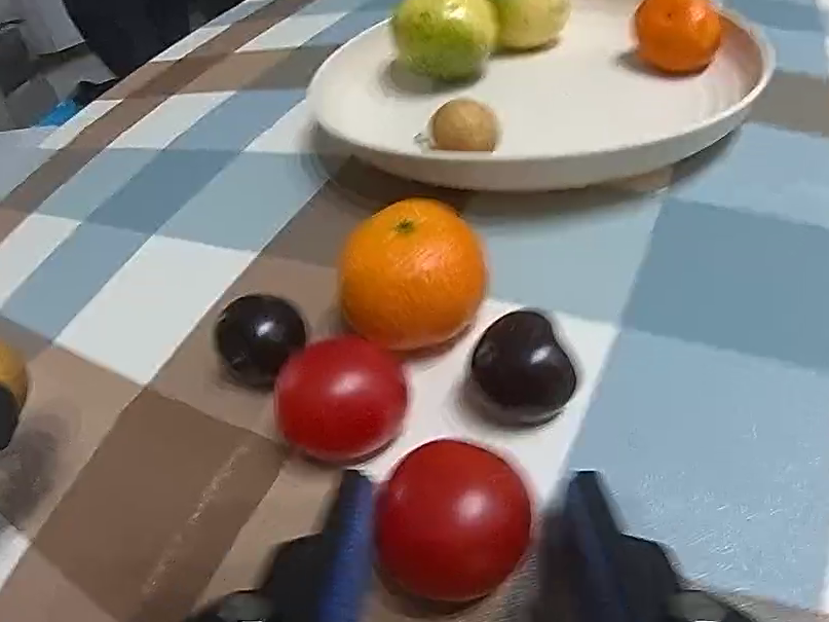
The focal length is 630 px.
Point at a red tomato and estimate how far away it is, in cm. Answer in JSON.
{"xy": [454, 520], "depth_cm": 10.9}
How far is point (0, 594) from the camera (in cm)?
13.5
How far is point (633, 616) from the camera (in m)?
0.08
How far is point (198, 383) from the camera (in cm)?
18.0
